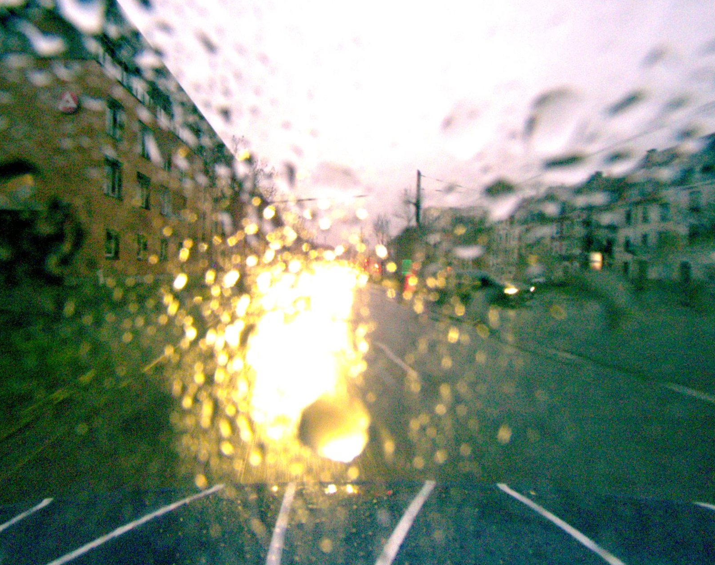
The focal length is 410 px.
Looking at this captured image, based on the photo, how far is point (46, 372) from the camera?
14.9ft

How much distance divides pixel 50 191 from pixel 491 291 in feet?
67.6

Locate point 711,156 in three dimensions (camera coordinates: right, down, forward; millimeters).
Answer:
(35392, -12934, 48226)

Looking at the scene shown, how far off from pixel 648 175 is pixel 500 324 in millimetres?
56742

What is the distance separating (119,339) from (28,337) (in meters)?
1.65

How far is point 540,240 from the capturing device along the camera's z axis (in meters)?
77.7

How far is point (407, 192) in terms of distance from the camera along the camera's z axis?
112 ft

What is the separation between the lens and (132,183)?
71.5ft

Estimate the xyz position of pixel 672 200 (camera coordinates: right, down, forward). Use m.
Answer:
(34.25, -9.21, 51.87)

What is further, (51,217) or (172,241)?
(172,241)

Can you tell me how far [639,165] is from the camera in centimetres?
6267

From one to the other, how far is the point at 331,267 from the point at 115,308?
30.9 meters

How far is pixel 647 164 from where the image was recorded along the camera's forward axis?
61.1 metres

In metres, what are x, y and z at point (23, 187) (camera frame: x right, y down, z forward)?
(-16.25, -4.63, 17.34)

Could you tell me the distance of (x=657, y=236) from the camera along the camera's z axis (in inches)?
2113

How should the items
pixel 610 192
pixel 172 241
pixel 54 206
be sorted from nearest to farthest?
1. pixel 54 206
2. pixel 172 241
3. pixel 610 192

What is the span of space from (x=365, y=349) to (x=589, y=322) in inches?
335

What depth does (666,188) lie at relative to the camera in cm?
5304

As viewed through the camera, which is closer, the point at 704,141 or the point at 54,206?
the point at 54,206

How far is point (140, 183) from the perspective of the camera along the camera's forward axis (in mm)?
23707

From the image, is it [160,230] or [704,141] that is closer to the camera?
[160,230]

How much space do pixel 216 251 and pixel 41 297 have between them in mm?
29590

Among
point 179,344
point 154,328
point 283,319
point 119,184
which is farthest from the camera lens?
point 119,184
